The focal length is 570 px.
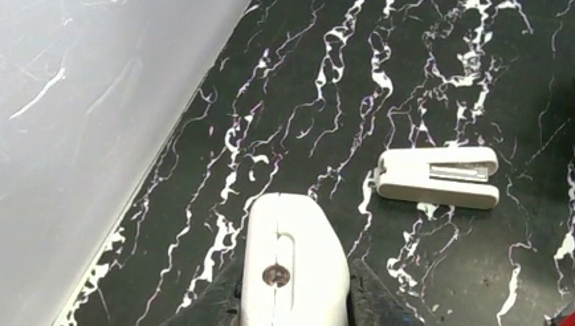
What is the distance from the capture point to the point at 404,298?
0.47 metres

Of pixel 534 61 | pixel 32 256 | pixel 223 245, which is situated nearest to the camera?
pixel 32 256

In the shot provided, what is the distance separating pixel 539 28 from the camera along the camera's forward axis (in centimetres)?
61.0

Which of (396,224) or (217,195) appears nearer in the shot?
(396,224)

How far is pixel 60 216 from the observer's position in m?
0.49

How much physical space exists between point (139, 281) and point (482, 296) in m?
0.29

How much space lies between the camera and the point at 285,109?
0.58m

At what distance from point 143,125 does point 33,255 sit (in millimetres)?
161

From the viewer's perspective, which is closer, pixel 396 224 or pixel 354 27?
pixel 396 224

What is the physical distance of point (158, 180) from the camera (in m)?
0.56

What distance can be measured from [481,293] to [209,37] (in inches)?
14.97

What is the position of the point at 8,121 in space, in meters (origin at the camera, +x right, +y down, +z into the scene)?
(-0.195, -0.029, 0.411)

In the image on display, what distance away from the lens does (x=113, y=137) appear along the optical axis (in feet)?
1.73

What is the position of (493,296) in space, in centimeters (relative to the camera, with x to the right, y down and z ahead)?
(17.1, 11.0, 46.2)

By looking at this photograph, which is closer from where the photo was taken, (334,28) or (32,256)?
(32,256)

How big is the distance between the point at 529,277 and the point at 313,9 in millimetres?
369

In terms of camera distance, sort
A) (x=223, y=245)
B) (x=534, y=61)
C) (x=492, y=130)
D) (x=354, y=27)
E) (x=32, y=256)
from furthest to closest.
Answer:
1. (x=354, y=27)
2. (x=534, y=61)
3. (x=492, y=130)
4. (x=223, y=245)
5. (x=32, y=256)

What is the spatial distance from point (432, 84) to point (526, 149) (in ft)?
0.38

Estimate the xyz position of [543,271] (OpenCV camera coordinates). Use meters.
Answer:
(0.216, 0.091, 0.469)

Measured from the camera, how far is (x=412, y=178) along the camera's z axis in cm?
49.8

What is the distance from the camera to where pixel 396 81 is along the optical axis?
0.59 metres

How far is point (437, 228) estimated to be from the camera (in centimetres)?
49.9

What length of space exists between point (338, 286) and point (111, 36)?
42.5cm
